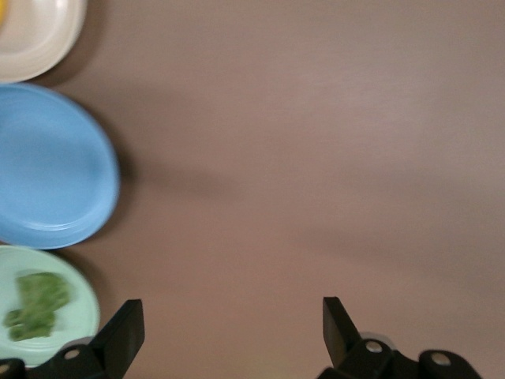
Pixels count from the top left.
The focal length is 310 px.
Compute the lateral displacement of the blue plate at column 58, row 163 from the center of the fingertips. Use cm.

Left by 22.9 cm

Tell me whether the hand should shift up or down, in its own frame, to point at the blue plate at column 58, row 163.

Up

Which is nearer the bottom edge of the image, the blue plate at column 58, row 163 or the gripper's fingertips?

The gripper's fingertips

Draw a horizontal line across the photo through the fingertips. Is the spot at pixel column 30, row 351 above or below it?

Below

